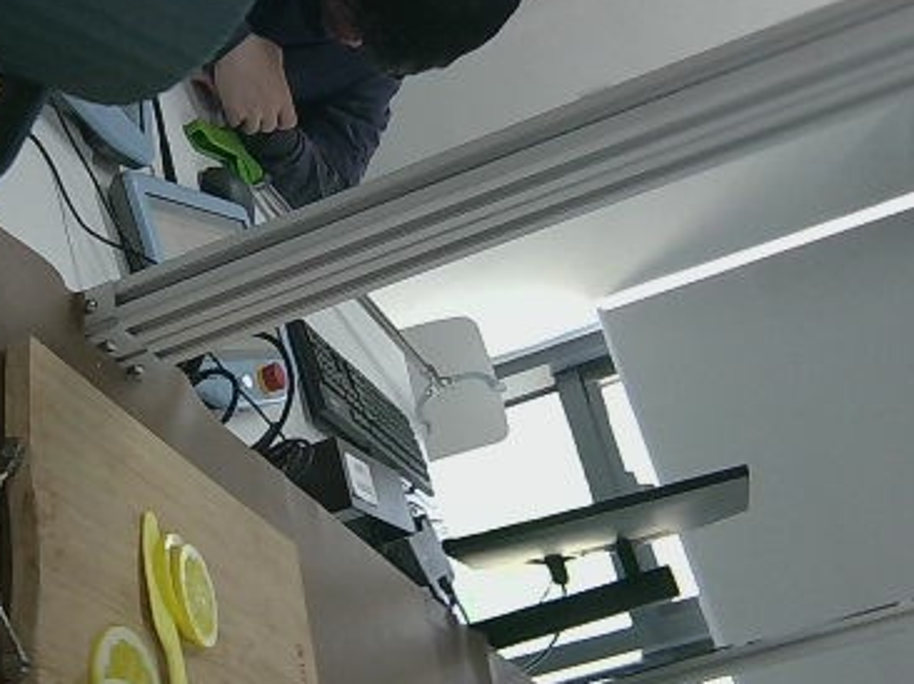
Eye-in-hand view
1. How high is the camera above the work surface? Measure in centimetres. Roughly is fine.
The camera is at 30 cm.
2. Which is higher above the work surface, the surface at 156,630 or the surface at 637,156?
It's the surface at 637,156.
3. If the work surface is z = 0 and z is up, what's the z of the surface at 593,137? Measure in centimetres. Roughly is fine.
It's 30 cm up.
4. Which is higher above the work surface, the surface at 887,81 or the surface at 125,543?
It's the surface at 887,81.
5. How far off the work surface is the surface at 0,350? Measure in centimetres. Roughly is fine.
It's 0 cm up.
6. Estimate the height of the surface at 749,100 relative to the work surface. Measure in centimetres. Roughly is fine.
It's 38 cm up.
